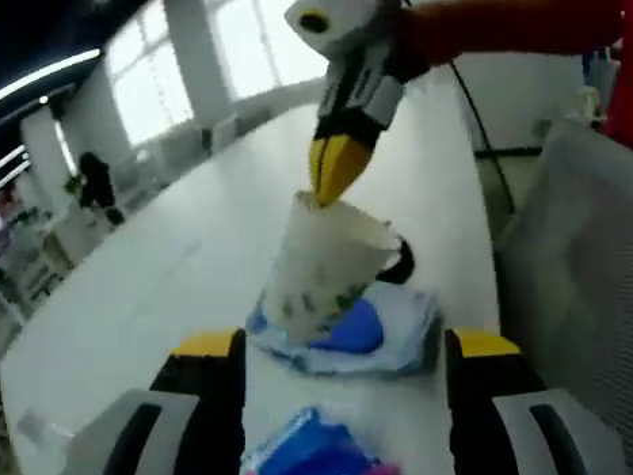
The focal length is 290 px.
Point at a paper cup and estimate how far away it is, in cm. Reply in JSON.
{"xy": [336, 247], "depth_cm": 14.3}
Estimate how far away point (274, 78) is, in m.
2.50
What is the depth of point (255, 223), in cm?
58.6
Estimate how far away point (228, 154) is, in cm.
131.0
